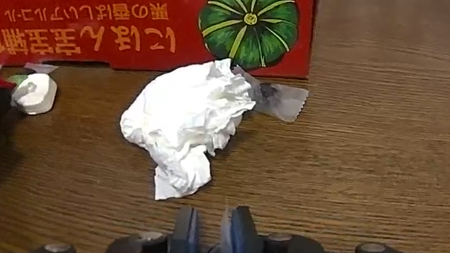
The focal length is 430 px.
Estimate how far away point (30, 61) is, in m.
0.30
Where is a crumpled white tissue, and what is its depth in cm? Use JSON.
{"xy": [190, 119], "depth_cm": 19.2}
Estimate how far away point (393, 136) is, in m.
0.22
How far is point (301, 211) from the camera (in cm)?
18.5
